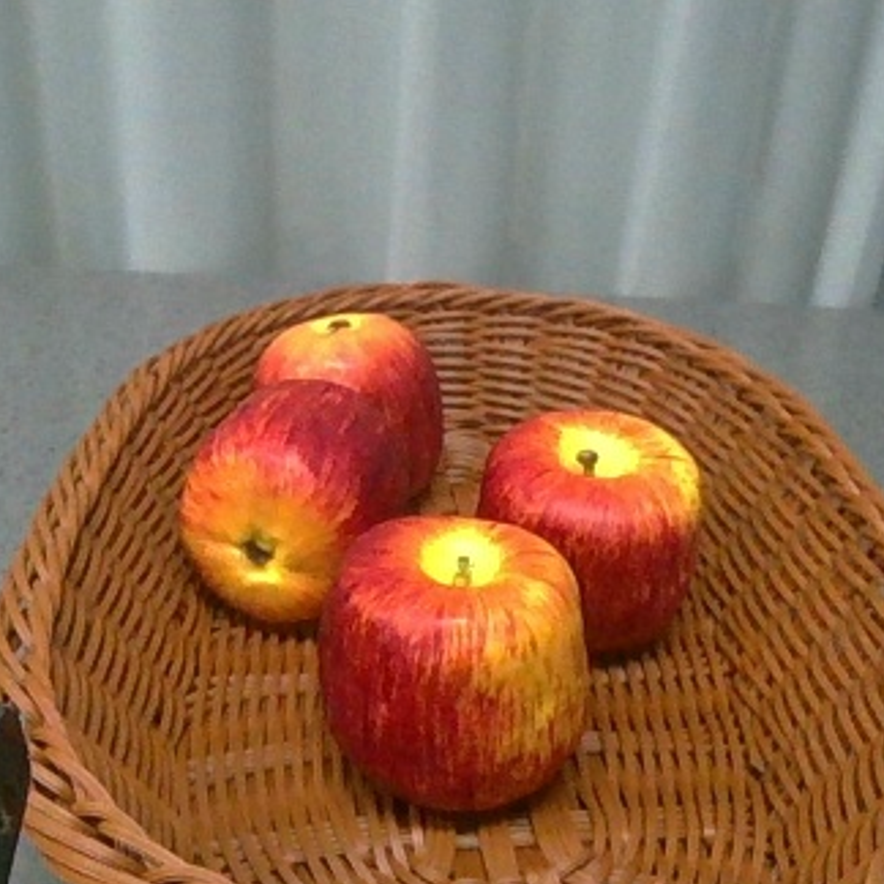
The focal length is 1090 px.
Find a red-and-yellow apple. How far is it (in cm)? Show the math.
Pixel: (298, 470)
Edge pixels: (210, 588), (365, 397)
Apparent size = √((365 - 210)² + (588 - 397)²) = 246 px
Physical size ≈ 7.4 cm
Distance = focal length × physical size / apparent size = 1090 × 7.4 / 246 = 32.8 cm
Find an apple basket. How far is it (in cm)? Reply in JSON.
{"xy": [724, 866], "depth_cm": 26.1}
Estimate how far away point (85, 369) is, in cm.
53.7
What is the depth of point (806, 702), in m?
0.291
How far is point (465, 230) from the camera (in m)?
0.665
